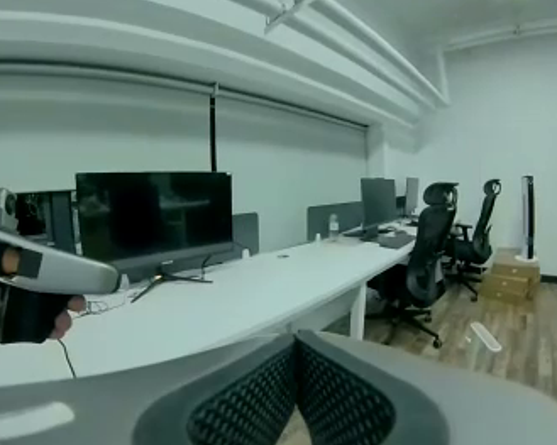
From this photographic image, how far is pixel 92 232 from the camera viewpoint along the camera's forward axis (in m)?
0.788

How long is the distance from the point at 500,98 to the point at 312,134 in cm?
236.0

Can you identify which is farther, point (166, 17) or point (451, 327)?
point (451, 327)

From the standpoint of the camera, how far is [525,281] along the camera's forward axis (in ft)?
5.820

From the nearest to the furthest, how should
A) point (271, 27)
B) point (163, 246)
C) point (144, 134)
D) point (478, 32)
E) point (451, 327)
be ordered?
point (163, 246) < point (271, 27) < point (144, 134) < point (451, 327) < point (478, 32)

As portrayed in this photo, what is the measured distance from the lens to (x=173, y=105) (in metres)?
1.324

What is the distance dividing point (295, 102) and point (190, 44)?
2.921 ft

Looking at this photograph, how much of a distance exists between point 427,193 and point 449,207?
0.198 m

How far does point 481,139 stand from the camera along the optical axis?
239.9 centimetres

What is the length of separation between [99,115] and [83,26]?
1.437ft

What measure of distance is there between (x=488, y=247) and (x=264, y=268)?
2299 mm

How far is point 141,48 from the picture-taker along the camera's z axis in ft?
3.286

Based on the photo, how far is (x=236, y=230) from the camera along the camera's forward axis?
132.4 centimetres

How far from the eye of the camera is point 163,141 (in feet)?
4.308

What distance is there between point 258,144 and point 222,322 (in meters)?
1.274

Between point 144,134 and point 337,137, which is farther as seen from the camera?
point 337,137

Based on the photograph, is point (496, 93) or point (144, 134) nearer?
point (144, 134)

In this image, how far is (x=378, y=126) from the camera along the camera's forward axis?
2455 millimetres

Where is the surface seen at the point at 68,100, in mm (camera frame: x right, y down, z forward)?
(-1038, -576, 981)

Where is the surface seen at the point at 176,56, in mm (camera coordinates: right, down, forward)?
(-530, -837, 1114)

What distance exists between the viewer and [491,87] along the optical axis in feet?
7.154

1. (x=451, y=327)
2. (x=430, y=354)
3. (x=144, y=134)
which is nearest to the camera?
(x=144, y=134)

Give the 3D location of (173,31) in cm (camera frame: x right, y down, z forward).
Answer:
(-56.3, -98.7, 108.7)
